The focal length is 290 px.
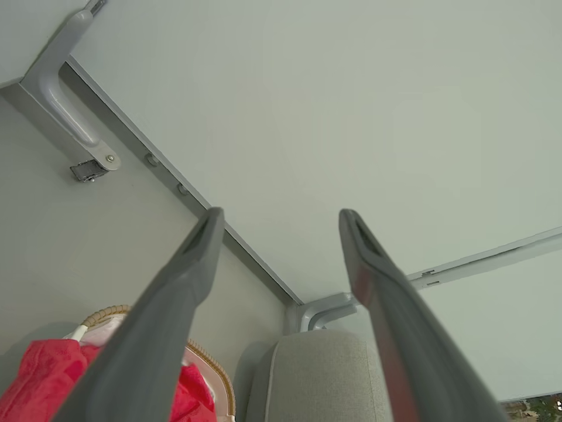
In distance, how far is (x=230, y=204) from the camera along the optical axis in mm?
745

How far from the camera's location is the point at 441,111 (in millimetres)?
548

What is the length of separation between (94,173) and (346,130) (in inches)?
20.11

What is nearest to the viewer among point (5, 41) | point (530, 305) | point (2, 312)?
point (5, 41)

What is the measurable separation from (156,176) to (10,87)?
0.34 metres

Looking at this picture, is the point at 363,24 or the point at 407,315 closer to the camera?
the point at 407,315

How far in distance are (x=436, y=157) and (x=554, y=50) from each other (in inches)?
10.14

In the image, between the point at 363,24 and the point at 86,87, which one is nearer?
the point at 363,24

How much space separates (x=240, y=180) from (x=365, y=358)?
1.579 feet

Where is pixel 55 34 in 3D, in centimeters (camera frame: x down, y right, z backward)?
(-26.5, -33.8, -39.0)

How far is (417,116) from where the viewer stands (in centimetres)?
56.1

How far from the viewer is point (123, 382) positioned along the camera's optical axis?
5.3cm

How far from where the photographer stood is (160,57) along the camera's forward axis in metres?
0.53

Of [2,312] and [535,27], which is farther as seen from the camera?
[535,27]

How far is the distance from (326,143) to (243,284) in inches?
19.63

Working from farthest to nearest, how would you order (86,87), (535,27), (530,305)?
(530,305)
(86,87)
(535,27)

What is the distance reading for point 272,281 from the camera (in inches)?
40.07

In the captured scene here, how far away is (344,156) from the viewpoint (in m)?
0.63

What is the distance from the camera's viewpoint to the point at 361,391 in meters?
0.54

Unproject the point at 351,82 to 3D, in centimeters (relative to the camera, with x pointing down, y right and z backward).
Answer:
(-24.6, 13.5, -53.3)

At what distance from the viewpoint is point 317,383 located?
572mm

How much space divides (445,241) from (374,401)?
0.45 m

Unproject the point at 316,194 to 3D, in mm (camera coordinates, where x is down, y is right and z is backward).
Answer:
(-41, 89, -703)
